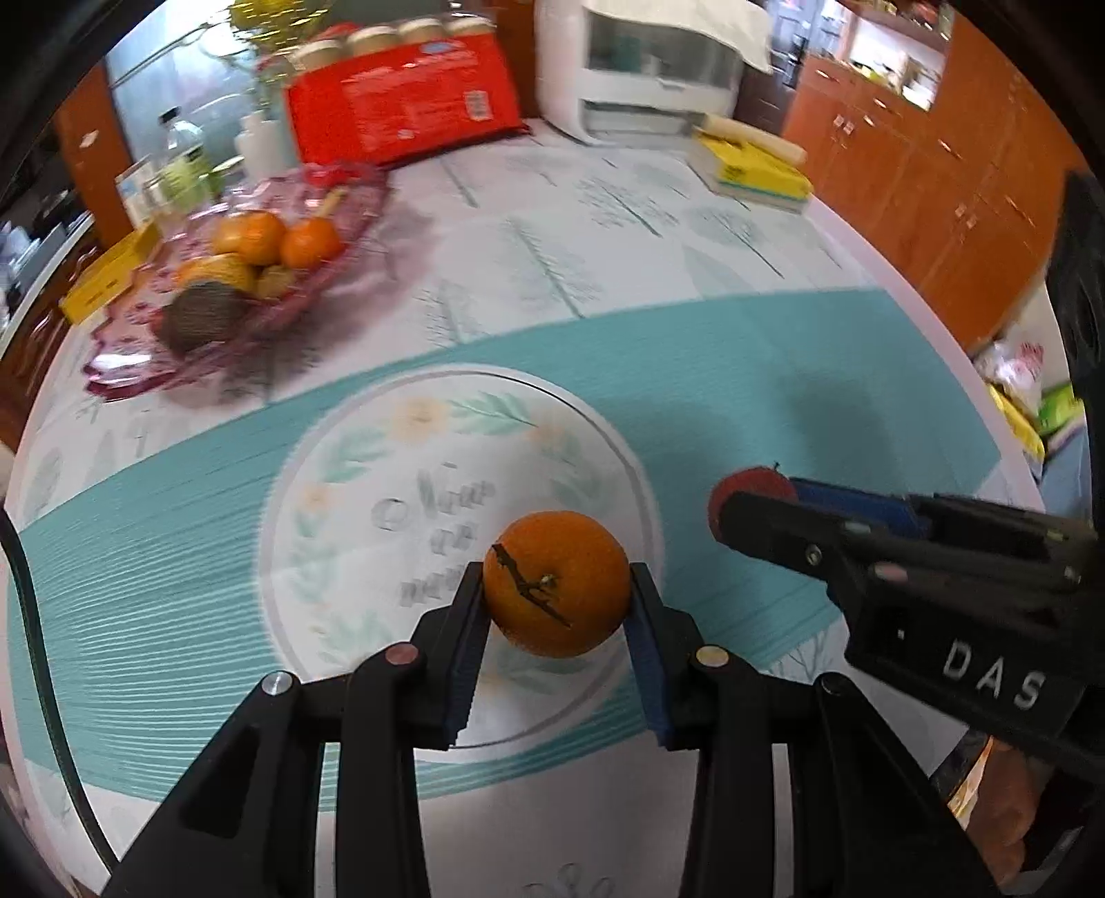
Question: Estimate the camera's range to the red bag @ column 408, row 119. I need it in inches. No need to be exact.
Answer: 14 inches

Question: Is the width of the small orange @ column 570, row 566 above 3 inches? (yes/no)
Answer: no

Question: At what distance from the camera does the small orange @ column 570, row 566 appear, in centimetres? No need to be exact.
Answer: 10 centimetres

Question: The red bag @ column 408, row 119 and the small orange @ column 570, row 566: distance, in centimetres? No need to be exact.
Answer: 52 centimetres

